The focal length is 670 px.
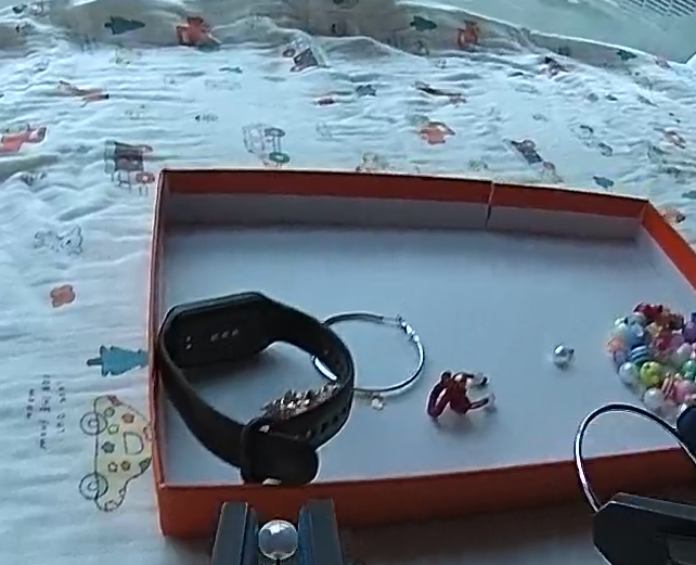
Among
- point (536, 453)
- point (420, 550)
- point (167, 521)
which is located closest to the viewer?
point (167, 521)

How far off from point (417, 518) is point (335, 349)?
0.07 m

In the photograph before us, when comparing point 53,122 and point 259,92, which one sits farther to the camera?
point 259,92

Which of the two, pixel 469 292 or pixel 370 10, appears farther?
pixel 370 10

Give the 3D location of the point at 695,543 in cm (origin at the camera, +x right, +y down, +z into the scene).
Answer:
(7.8, 5.5, 12.5)

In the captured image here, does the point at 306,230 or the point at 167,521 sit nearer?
the point at 167,521

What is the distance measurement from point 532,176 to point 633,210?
0.275ft

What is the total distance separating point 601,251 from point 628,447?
0.16 meters

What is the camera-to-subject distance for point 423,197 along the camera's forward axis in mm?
374

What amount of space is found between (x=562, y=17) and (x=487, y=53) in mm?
162

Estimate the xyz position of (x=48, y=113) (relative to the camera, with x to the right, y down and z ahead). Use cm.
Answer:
(-20.2, -12.0, 41.4)

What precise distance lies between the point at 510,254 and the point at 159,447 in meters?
0.24

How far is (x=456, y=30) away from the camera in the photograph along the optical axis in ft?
2.12

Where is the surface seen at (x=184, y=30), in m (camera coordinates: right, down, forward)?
(-0.138, -0.223, 0.544)

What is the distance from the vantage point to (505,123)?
53.3 cm

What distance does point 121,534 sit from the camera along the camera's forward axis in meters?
0.20

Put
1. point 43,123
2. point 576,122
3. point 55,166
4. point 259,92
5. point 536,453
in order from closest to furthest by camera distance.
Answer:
point 536,453
point 55,166
point 43,123
point 259,92
point 576,122

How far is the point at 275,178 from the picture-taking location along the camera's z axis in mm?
348

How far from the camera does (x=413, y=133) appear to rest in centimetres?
47.9

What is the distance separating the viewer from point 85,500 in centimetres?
20.8

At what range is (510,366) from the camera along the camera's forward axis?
299 mm

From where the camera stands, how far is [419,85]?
551 millimetres

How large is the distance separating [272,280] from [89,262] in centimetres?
9.1
